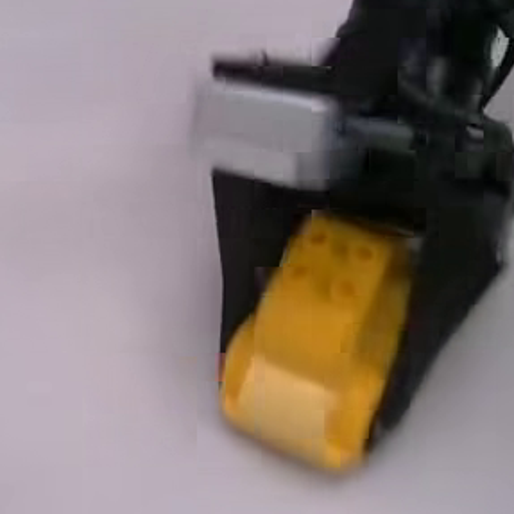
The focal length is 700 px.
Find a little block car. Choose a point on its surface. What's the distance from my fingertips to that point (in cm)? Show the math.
Where the fingertips would meet: pixel (215, 470), depth: about 9.5 cm
Little block car: pixel (334, 299), depth: about 23.7 cm
Forward = object depth - fingertip depth = 23.7 - 9.5 = 14.2 cm
Right of the fingertips: about 4.1 cm
Down from the fingertips: about -0.6 cm
Distance = sqrt(forward^2 + right^2 + down^2) = sqrt(14.2^2 + 4.1^2 + (-0.6)^2) = 14.8 cm
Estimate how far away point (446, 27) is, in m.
0.23
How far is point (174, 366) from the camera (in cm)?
28.4
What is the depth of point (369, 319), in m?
0.24
